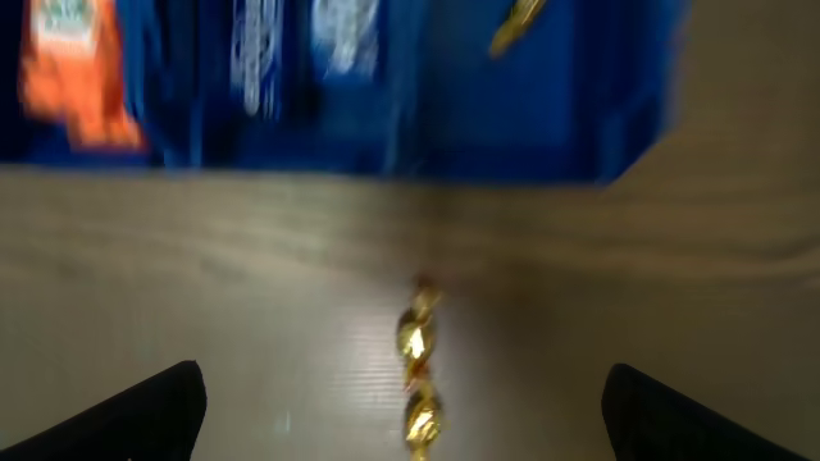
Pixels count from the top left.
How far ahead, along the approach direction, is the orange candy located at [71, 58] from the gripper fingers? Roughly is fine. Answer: 13 cm
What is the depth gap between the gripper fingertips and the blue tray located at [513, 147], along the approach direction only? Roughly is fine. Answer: 16 cm
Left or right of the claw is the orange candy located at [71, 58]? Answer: Left
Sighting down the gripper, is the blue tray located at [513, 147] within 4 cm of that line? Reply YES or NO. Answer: NO
